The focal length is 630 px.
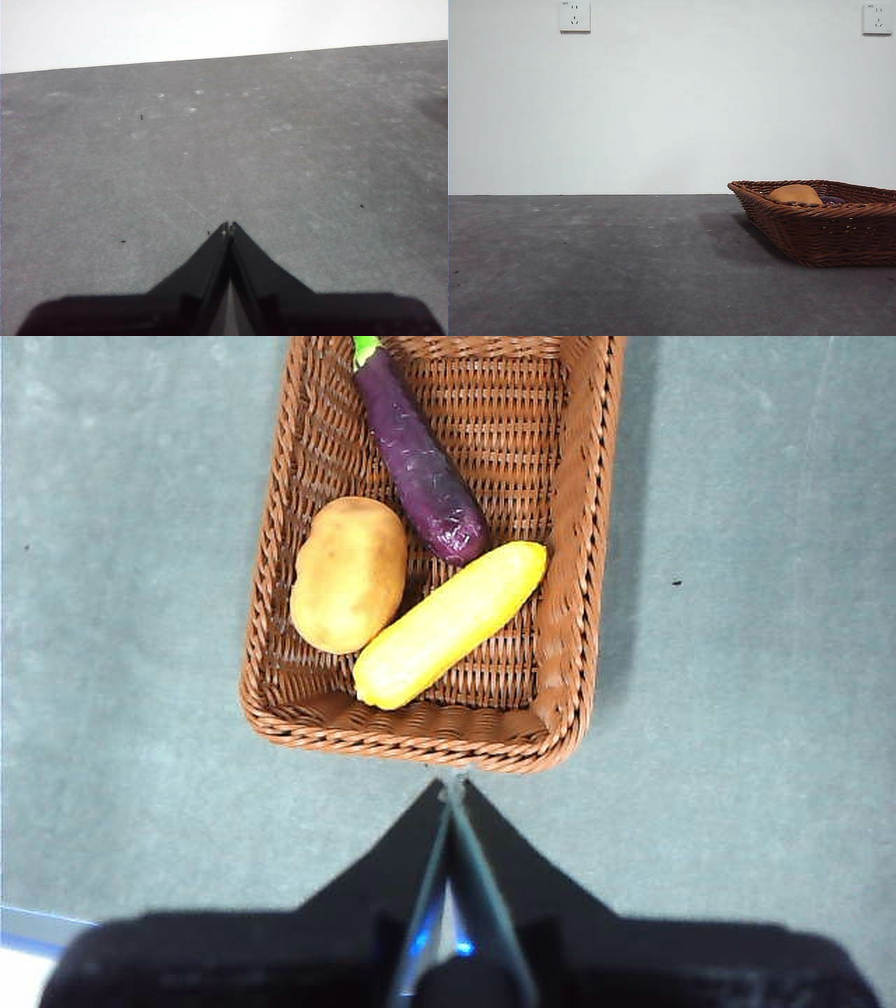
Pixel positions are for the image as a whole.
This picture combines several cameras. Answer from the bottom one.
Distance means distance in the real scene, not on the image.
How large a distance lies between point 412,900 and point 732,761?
0.325m

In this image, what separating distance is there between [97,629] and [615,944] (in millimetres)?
473

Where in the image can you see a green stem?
(366, 348)

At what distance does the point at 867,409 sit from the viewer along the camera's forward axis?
0.374 m

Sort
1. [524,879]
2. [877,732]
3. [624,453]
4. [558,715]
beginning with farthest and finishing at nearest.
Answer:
1. [624,453]
2. [877,732]
3. [558,715]
4. [524,879]

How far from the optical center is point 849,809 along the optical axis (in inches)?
13.70

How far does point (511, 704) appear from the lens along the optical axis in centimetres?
37.8

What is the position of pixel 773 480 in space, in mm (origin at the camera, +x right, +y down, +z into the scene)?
(187, -114, 378)

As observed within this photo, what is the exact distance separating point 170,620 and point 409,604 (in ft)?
0.561

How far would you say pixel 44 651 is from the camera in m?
0.448

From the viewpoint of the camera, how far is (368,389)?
15.09 inches

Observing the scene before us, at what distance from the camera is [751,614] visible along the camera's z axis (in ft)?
1.215

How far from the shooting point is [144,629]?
1.431 feet

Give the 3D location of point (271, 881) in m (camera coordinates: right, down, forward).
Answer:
(-0.118, 0.133, 0.399)

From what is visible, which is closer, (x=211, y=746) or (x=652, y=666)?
(x=652, y=666)

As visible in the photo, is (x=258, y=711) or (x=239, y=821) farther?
(x=239, y=821)

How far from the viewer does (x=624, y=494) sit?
0.392 m

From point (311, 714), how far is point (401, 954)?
0.293 metres
